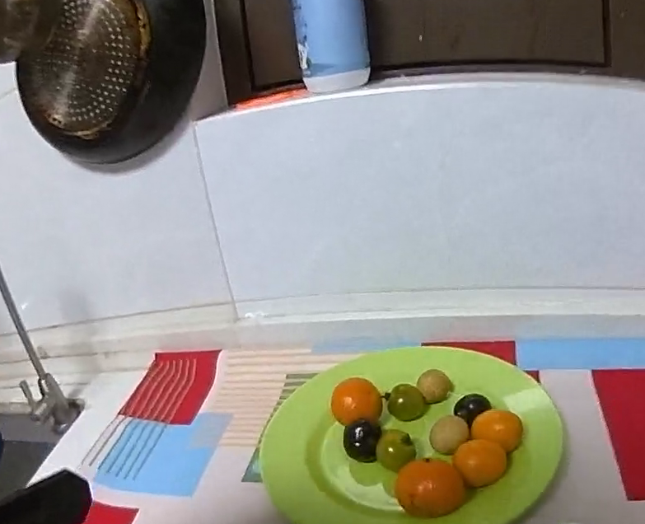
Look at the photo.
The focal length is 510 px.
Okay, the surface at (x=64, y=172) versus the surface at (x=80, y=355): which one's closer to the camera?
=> Should be the surface at (x=64, y=172).
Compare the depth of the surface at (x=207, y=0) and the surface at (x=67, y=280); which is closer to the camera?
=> Should be the surface at (x=207, y=0).
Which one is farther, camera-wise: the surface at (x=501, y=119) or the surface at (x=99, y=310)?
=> That's the surface at (x=99, y=310).
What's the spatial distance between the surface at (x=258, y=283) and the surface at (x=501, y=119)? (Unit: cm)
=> It's about 26.9 cm.
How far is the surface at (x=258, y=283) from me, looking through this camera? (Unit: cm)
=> Close to 49.8 cm.
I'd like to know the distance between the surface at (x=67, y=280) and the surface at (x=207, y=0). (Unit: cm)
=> I'd say 34.3 cm.
